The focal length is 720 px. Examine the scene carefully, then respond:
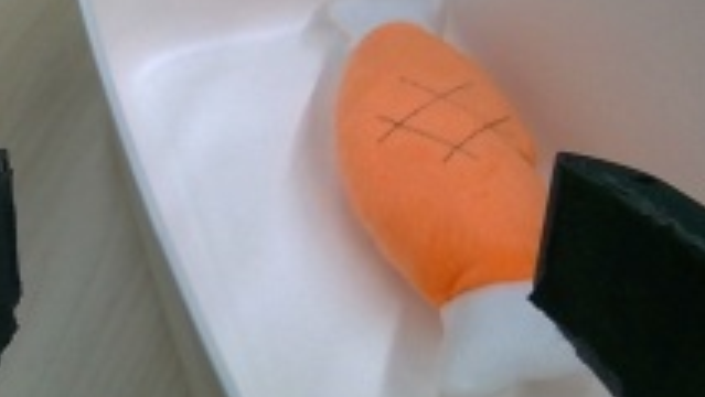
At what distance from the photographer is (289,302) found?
0.940 feet

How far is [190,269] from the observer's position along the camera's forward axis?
28.4 centimetres

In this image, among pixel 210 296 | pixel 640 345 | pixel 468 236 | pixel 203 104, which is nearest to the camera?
pixel 640 345

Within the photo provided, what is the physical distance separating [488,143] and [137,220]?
143 mm

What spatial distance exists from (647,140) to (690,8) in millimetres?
50

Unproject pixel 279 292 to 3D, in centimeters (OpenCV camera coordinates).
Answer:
(-3.0, 3.7, 28.8)

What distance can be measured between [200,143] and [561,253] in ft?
0.76

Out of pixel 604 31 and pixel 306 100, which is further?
pixel 306 100

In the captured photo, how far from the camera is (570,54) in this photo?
29.9cm

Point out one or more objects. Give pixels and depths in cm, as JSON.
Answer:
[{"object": "orange plush toy", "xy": [431, 157], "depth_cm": 26.7}]

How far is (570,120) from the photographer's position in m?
0.31

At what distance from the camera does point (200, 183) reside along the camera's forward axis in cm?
30.3

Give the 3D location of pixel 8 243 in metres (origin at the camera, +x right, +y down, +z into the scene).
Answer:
(-0.044, 0.006, 0.087)

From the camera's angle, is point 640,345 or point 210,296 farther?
point 210,296

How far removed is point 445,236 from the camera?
26.0 cm

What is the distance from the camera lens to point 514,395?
28.6 cm

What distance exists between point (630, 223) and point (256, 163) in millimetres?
235

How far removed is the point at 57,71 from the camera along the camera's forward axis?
0.32 meters
